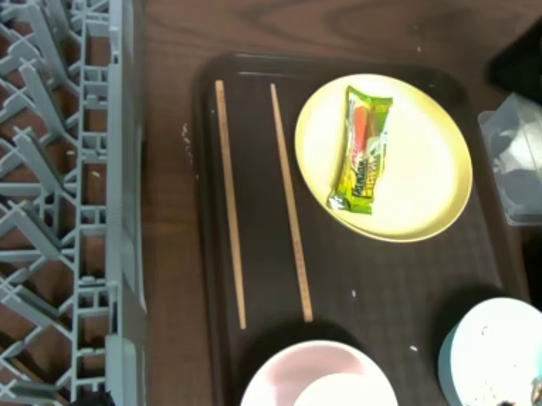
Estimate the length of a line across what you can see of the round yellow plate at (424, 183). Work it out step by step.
Real span ≈ 18.6 cm
Edge pixels: (316, 91), (450, 225)
Span in the image = √((450 - 316)² + (225 - 91)²) = 190 px
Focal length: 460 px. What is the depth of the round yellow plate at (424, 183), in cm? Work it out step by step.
Distance = focal length × real span / span in the image = 460 × 18.6 / 190 = 45.0 cm
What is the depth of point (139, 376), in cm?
31.2
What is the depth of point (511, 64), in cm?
30.6
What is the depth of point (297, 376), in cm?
35.0
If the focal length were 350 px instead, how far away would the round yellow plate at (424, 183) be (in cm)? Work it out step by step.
Distance = focal length × real span / span in the image = 350 × 18.6 / 190 = 34.3 cm
